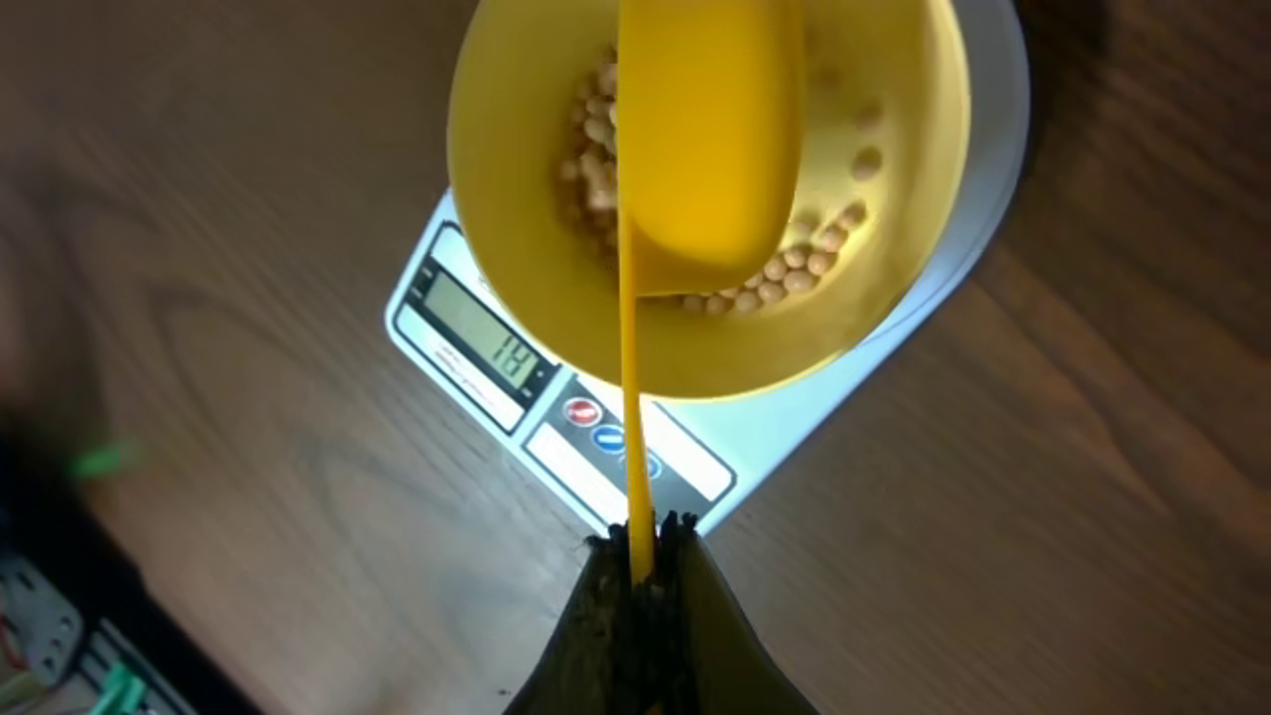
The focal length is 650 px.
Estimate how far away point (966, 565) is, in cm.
22.3
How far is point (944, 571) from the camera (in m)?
0.23
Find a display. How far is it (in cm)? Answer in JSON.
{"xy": [457, 308], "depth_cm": 24.5}
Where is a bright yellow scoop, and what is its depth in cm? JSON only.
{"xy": [725, 215], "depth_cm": 12.0}
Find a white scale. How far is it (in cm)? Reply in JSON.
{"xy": [549, 410], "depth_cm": 24.2}
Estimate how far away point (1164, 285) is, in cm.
19.0
